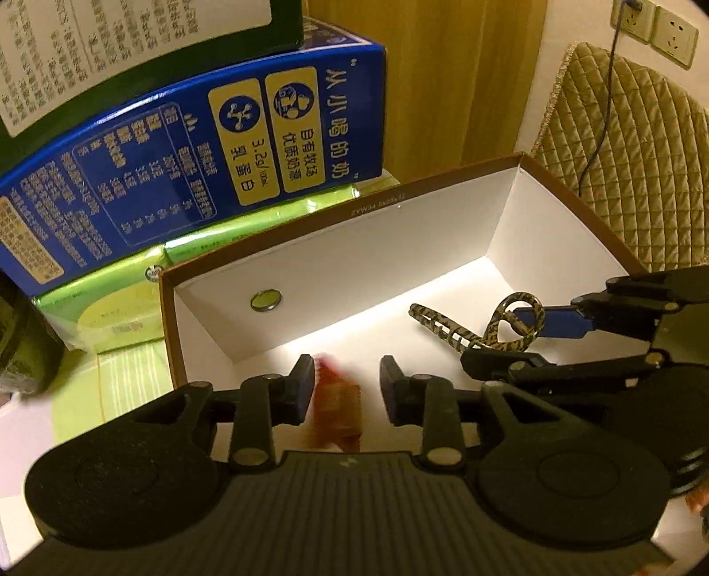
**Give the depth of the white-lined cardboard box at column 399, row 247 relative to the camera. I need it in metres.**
Close to 0.217 m.

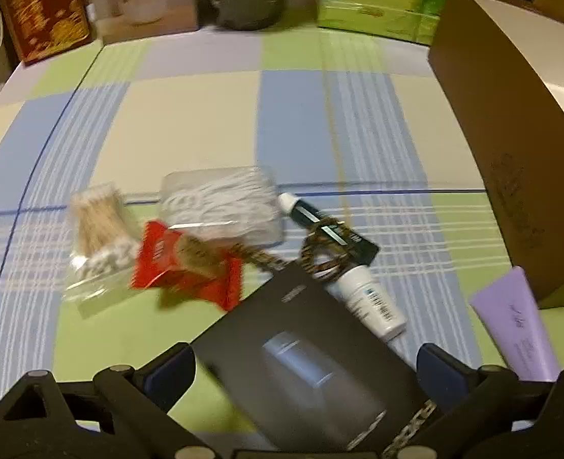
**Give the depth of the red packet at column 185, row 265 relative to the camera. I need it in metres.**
Close to 0.221 m.

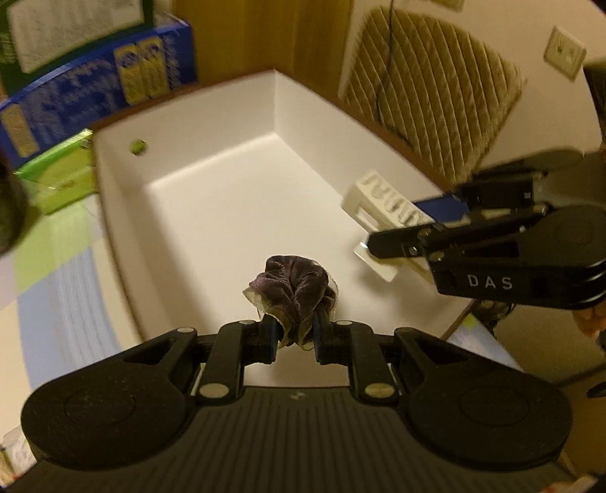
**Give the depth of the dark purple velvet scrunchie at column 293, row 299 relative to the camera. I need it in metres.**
Close to 0.137 m.

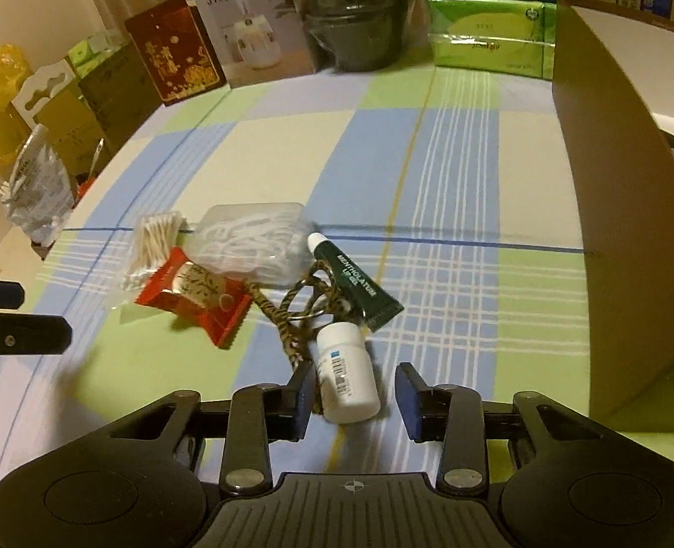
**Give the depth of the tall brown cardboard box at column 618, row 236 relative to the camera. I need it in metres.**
Close to 0.141 m.

